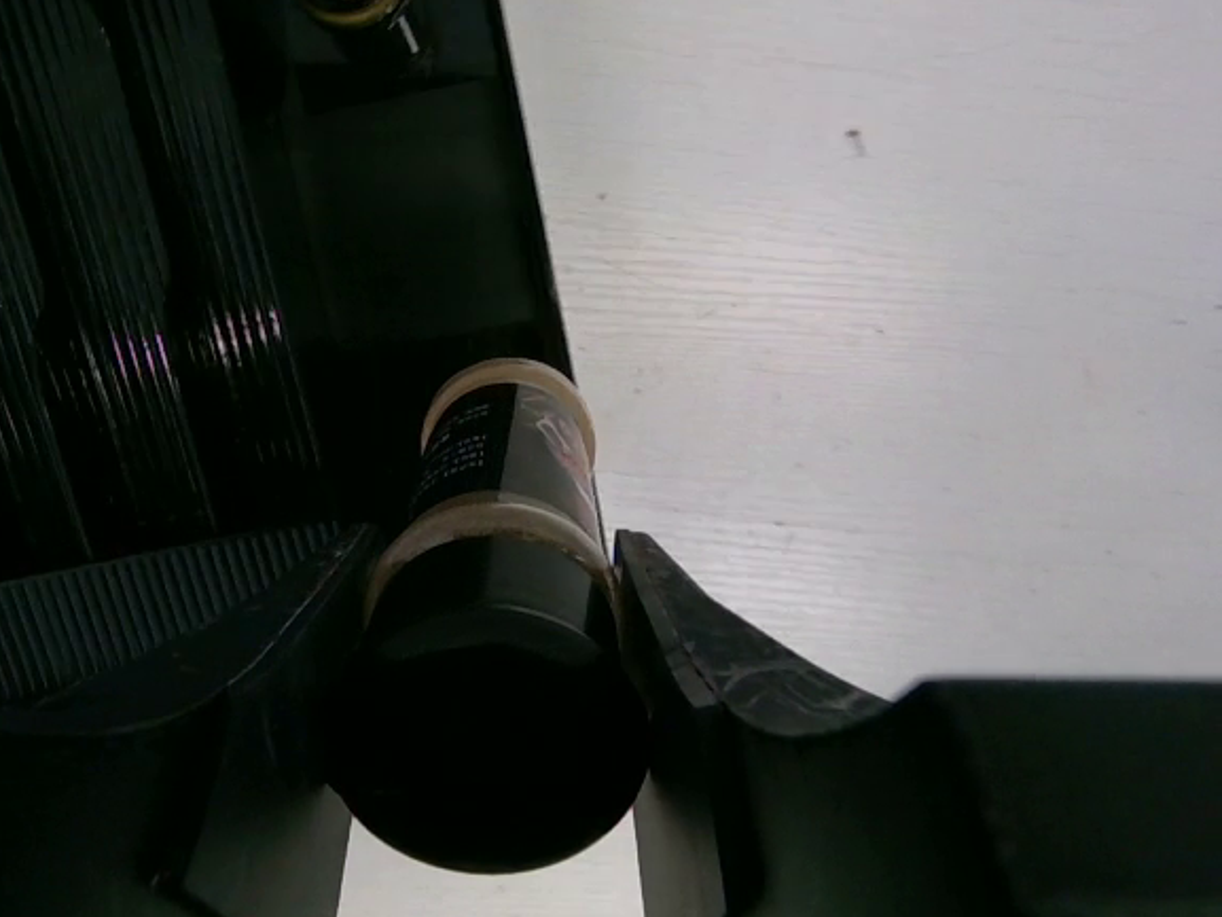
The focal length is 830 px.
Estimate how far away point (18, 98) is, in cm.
26.2
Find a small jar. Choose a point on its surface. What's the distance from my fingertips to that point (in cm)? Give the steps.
Where the fingertips would meet: at (498, 546), depth ≈ 14.9 cm
Small jar: at (490, 735), depth ≈ 10.2 cm
Ahead = object depth - fingertip depth = 10.2 - 14.9 = -4.7 cm
Right of the fingertips ≈ 0.1 cm
Down from the fingertips ≈ 1.8 cm
Straight-line distance = sqrt(ahead^2 + right^2 + down^2) = sqrt((-4.7)^2 + 0.1^2 + 1.8^2) = 5.0 cm
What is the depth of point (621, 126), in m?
0.279
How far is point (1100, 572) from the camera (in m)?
0.318
